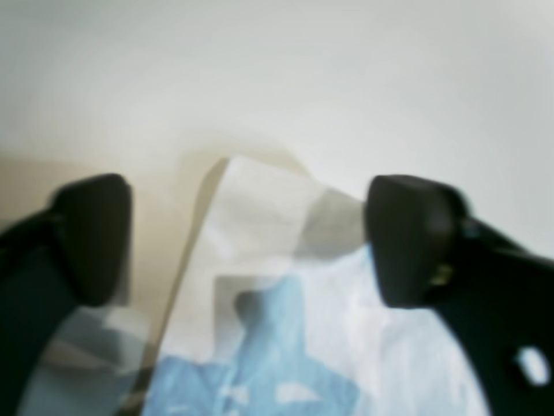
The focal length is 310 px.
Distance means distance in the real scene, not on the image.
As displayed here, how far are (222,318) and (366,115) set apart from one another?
0.334 ft

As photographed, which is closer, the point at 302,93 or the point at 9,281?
the point at 9,281

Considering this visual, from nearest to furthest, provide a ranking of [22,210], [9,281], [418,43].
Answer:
[9,281], [22,210], [418,43]

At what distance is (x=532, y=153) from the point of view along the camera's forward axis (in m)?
0.159

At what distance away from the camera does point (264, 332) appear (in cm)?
11.8

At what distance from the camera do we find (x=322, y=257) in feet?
0.416

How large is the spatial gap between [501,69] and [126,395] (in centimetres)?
21.5

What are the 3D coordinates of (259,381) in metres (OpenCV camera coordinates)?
(-0.007, 0.065, 0.116)

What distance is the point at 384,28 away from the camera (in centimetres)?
14.2

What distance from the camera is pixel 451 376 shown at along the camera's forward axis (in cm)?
13.8

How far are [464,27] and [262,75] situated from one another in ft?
0.337

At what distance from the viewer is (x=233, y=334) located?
11.6cm

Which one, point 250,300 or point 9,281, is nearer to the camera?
point 9,281

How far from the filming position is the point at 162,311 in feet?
0.363

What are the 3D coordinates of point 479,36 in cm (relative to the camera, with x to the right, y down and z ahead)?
(9.6, -8.1, 15.5)

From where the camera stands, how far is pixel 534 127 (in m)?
0.160

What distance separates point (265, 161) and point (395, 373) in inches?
4.00

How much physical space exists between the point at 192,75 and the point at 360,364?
0.132m

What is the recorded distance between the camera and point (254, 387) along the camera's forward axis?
0.380ft

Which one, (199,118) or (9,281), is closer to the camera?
(9,281)

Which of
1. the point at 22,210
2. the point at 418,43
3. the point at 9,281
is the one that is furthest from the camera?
the point at 418,43

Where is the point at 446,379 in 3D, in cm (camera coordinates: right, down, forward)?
(7.2, 7.3, 13.7)

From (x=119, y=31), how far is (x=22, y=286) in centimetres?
9.8
